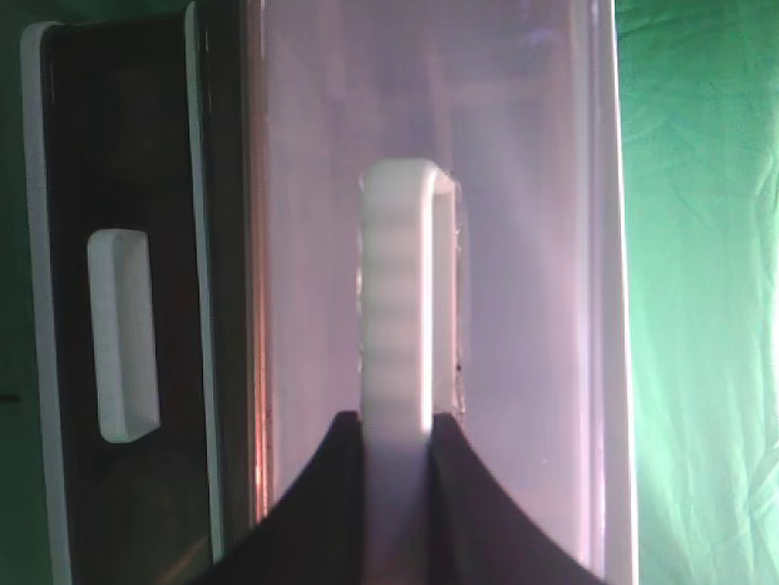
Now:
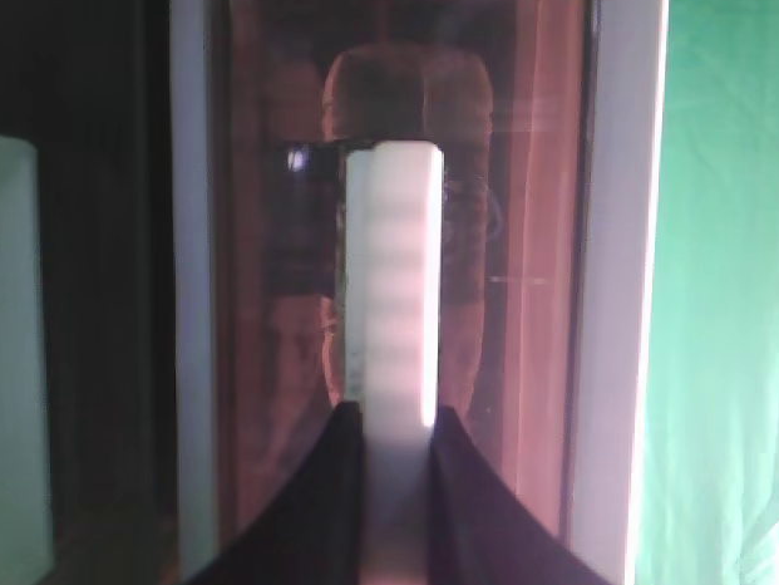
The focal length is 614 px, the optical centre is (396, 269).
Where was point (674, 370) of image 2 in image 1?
[681, 357]
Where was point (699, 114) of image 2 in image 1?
[679, 171]
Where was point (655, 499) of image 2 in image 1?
[677, 457]
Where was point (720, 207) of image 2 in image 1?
[702, 235]
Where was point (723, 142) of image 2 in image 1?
[698, 189]
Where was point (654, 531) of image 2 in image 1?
[679, 483]
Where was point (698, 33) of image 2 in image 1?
[672, 115]
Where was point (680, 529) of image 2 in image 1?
[699, 480]
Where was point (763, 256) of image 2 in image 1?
[737, 268]
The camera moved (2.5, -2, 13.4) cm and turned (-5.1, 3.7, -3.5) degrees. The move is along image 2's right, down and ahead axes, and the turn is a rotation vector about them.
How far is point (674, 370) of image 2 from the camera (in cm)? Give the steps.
Match in image 1: (681, 357)
Lens distortion: small
Without the rotation = (681, 357) rotated by (5.1, -3.7, 3.5) degrees = (628, 316)
Shift in y = 316 - 370 = -54 px
Pixels from centre = 316 - 269 = 47 px
Depth = (focal length × move down - pixels from centre × move ahead) / shift = (614 × (-2) - 47 × 13.4) / (-54) = (-1228 - 629.8) / (-54) = -1857.8 / (-54) = 34.4 cm
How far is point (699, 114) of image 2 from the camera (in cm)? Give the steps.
Match in image 1: (679, 171)
Lens distortion: small
Without the rotation = (679, 171) rotated by (5.1, -3.7, 3.5) degrees = (644, 134)
Shift in x = 644 - 699 = -55 px
Pixels from centre = 644 - 396 = 248 px
Depth = (focal length × move right - pixels from centre × move ahead) / shift = (614 × 2.5 - 248 × 13.4) / (-55) = (1535 - 3323.2) / (-55) = -1788.2 / (-55) = 32.5 cm
